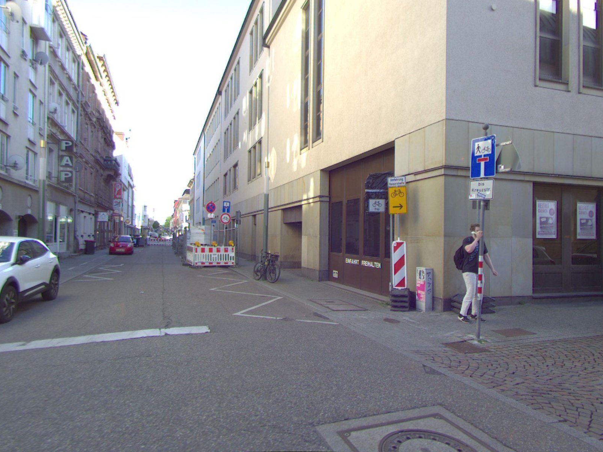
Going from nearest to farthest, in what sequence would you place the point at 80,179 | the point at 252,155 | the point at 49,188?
1. the point at 49,188
2. the point at 252,155
3. the point at 80,179

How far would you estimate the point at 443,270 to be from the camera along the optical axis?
800cm

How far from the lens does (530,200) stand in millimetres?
8763

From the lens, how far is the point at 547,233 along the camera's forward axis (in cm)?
902

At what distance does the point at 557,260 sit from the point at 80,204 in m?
29.4

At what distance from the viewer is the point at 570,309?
783 centimetres

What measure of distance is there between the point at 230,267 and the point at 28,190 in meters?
10.1

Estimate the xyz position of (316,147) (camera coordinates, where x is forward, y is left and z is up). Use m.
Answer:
(14.31, -0.59, 2.90)

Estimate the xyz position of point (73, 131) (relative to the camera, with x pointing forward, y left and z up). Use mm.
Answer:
(25557, 15818, 6281)

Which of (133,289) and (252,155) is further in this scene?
(252,155)

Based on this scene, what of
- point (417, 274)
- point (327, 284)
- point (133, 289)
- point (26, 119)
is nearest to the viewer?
point (417, 274)

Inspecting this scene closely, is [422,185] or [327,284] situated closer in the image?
[422,185]

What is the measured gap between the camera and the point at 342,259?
1324cm

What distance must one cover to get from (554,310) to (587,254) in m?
2.94

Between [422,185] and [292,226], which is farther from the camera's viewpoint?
[292,226]

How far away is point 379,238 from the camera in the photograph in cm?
1098

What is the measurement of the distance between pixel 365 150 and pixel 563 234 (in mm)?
5462

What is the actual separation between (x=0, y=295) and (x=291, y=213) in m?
12.1

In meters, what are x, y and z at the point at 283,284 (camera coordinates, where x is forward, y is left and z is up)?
(12.00, 0.57, -1.83)

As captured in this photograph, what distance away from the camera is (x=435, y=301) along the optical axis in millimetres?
8090

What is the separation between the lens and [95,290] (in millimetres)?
10413

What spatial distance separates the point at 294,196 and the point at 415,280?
909 cm

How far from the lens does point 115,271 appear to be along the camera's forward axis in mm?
15947
